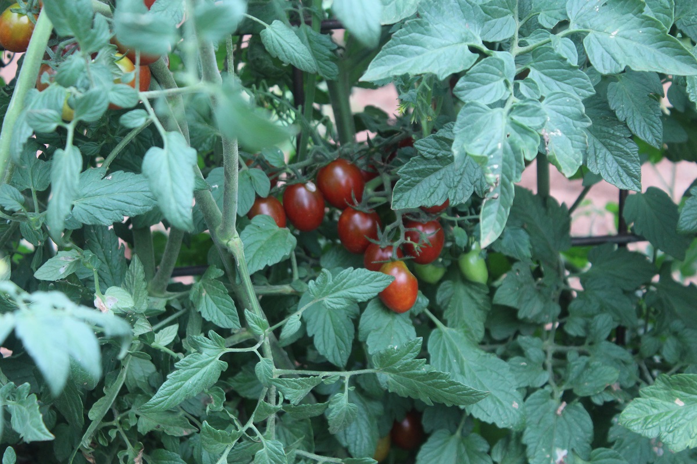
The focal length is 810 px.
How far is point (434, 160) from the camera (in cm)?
46.3
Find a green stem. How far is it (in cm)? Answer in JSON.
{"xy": [341, 105], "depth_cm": 60.1}
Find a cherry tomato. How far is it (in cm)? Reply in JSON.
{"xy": [304, 206], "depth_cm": 53.6}
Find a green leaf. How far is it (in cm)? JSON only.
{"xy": [494, 160], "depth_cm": 38.7}
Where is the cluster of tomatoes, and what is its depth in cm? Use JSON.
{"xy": [359, 227], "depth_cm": 52.5}
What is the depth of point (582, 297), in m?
0.590
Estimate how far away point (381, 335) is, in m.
0.515
